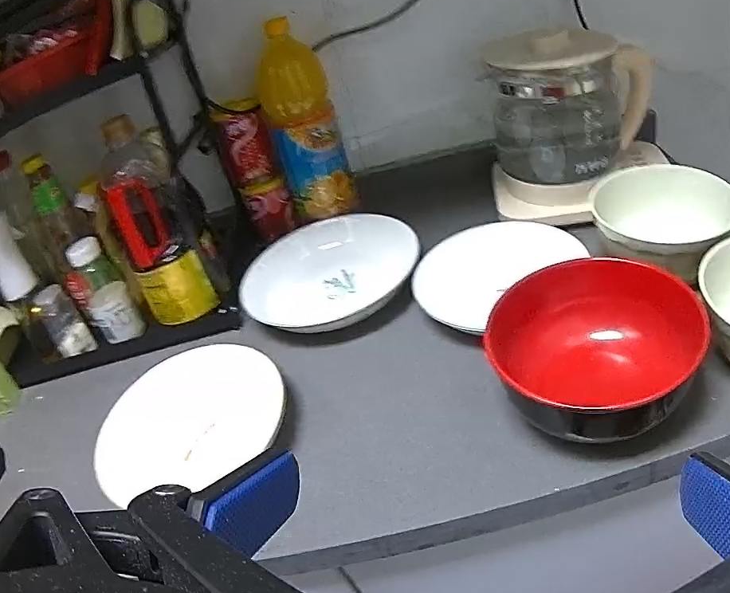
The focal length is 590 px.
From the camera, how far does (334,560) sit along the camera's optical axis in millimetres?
425

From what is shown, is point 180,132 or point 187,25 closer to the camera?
point 187,25

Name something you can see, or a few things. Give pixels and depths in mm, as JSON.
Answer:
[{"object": "flat plate", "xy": [192, 414], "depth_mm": 561}, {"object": "red bowl", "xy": [594, 343], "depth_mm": 468}]

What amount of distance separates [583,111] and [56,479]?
2.217 ft

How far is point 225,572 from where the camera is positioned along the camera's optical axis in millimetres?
69

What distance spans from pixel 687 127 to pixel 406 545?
28.25 inches

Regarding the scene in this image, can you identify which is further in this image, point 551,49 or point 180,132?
point 180,132

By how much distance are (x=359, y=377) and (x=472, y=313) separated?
0.12 meters

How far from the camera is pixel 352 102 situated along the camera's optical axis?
73.9 centimetres

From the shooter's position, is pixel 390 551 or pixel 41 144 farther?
pixel 41 144

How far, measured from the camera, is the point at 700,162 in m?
0.80

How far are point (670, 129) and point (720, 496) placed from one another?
0.82m

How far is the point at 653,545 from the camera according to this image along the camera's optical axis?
1.526ft

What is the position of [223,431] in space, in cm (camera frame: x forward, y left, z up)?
(53.1, 13.3, -12.2)

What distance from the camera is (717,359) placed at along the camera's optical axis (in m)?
0.44

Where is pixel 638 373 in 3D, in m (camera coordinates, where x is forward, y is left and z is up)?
(0.433, -0.214, -0.061)

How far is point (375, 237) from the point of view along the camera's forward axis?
0.69 metres

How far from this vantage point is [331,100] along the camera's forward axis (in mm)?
736
